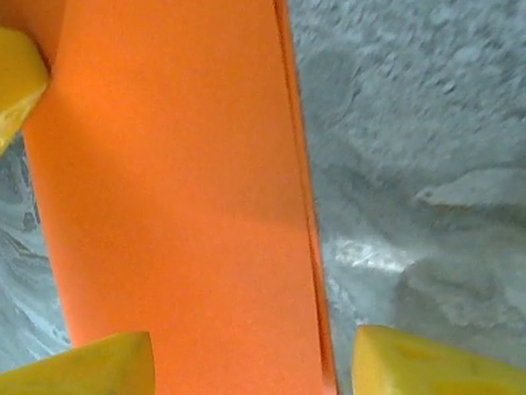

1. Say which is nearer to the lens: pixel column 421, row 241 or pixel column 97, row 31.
Pixel column 421, row 241
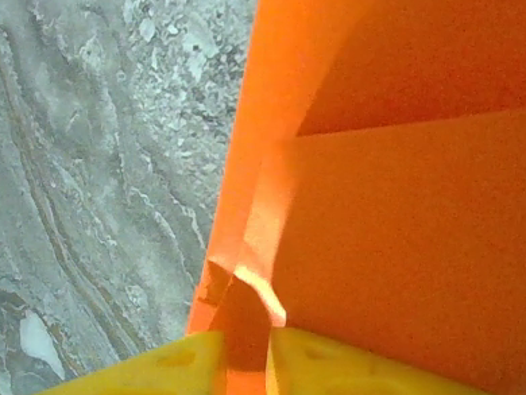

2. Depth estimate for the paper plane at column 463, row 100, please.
Around 64 millimeters
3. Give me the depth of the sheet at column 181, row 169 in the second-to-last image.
Around 118 millimeters
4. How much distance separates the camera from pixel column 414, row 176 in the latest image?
Around 68 millimeters
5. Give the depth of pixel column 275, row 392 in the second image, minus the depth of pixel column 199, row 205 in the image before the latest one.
-37 millimeters
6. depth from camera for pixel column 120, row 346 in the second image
Around 127 millimeters
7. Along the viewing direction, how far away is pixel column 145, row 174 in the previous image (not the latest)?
Around 127 millimeters
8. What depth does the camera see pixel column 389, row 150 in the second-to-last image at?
Around 87 millimeters
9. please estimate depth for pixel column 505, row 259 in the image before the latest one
Around 82 millimeters
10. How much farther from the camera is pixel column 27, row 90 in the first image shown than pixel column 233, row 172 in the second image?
39 millimeters
